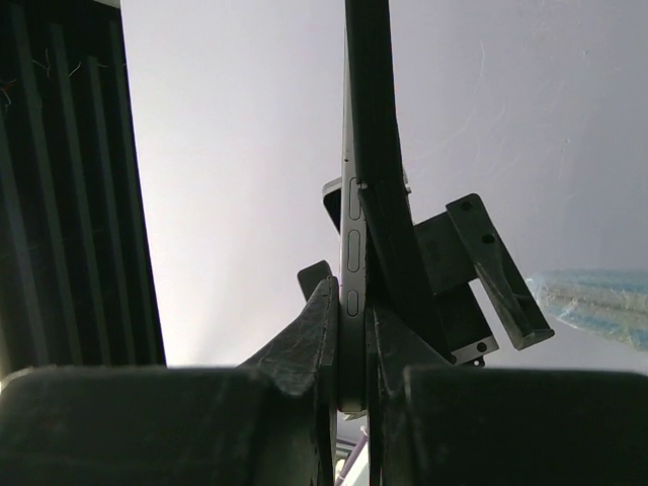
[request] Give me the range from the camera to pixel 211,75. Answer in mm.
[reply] 766 mm.
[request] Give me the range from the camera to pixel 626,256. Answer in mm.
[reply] 598 mm.
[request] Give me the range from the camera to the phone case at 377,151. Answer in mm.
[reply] 114 mm.
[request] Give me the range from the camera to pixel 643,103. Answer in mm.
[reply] 540 mm.
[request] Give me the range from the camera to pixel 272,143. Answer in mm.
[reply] 758 mm.
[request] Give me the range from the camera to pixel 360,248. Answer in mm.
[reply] 117 mm.
